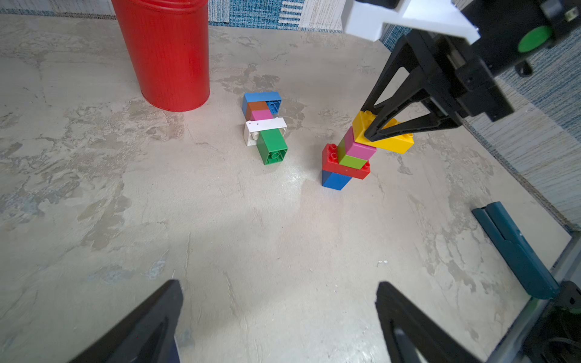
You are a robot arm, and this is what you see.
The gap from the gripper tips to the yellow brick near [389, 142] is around 21 centimeters.
